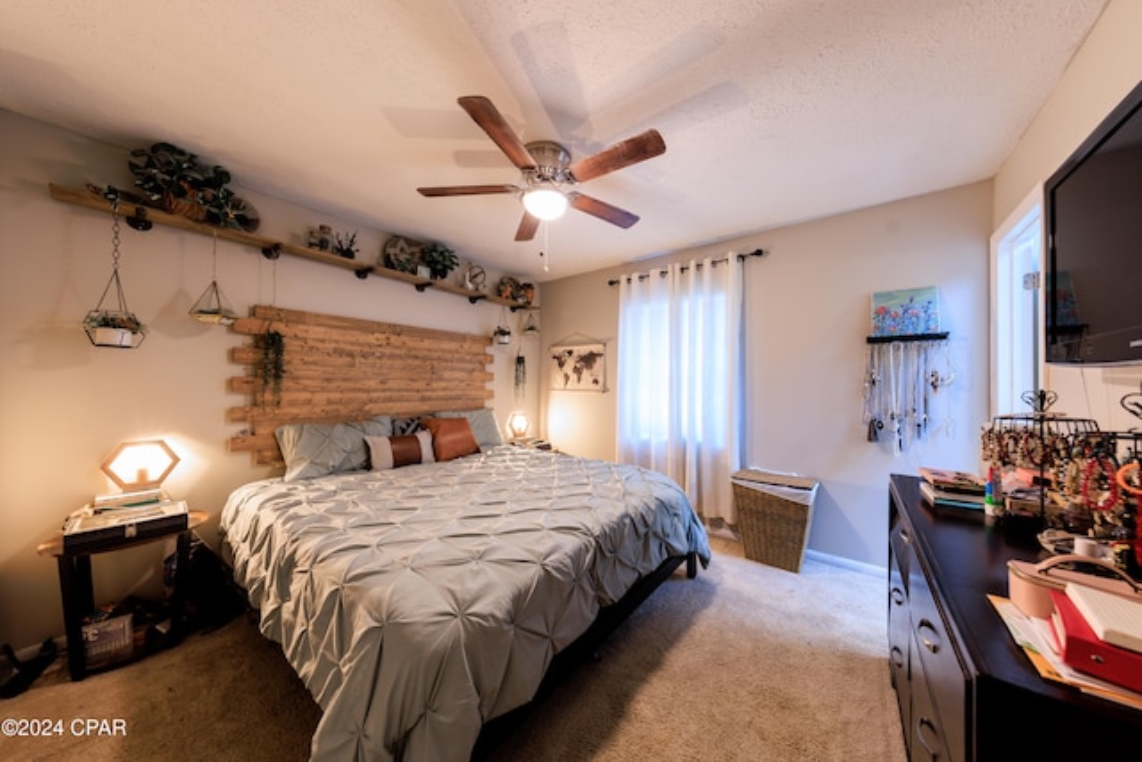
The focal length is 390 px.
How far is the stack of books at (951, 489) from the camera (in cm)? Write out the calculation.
Endpoints: (919, 486), (984, 492)
Physical size ≈ 24.3 cm
Size in pixels = √((984 - 919)² + (492 - 486)²) = 65 px
Depth = focal length × physical size / size in pixels = 390 × 24.3 / 65 = 145.8 cm
